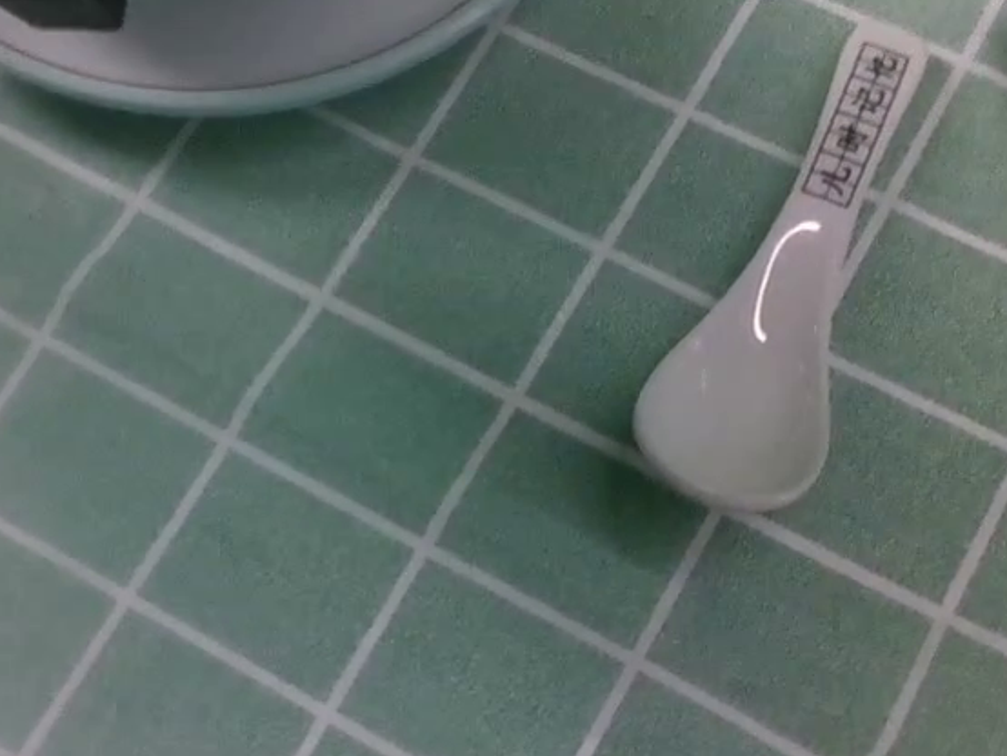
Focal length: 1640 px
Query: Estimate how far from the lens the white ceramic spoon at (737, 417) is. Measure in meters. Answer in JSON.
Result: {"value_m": 0.330}
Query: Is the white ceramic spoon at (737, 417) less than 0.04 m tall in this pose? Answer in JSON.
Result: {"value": true}
